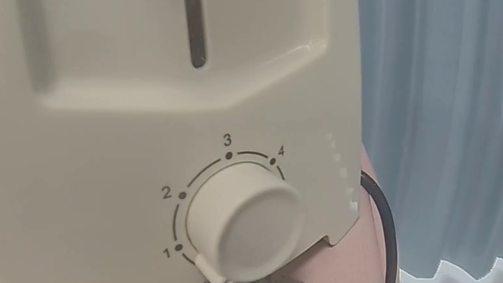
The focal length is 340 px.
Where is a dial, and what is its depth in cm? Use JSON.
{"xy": [243, 230], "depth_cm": 7.6}
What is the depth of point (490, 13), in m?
0.68
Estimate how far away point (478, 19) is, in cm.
67.7
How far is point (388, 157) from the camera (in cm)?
84.2
